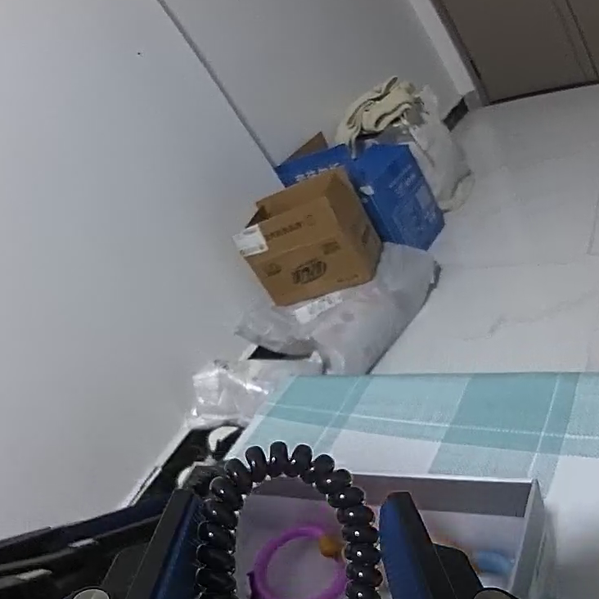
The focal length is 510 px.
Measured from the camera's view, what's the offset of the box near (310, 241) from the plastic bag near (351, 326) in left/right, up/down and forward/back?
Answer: Left: 8.2 centimetres; up: 18.8 centimetres; forward: 3.2 centimetres.
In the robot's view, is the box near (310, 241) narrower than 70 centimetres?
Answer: Yep.
